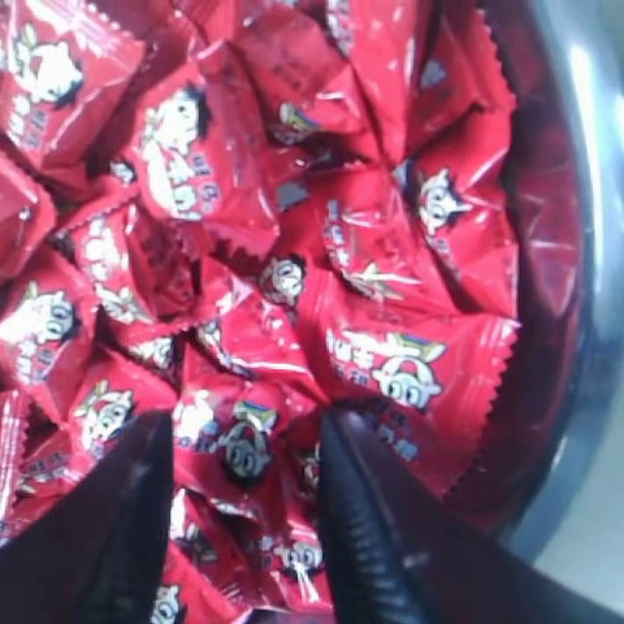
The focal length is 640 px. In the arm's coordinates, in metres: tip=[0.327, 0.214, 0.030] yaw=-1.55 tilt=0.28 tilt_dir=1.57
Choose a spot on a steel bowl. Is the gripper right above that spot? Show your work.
Steel bowl: at (597, 260)
Spot straight below the gripper: (256, 436)
Offset right in the picture ≈ 0.054 m
Offset up in the picture ≈ 0.040 m
Picture right, in the arm's axes = (cos(yaw), sin(yaw)) = (cos(-1.55), sin(-1.55)) = (0.021, -1.000)
Picture up, in the arm's axes = (-sin(yaw), cos(yaw)) = (1.000, 0.021)
Move = offset right × picture right + offset up × picture up = 0.054 × (0.021, -1.000) + 0.040 × (1.000, 0.021) = (0.041, -0.053) m
New position = tip + move = (0.327, 0.214) + (0.041, -0.053) = (0.368, 0.161) m
Distance to move = √(0.041² + (-0.053)²) = 0.067 m
Lined up (within 0.02 m)? 0.067 ≥ 0.02, so no
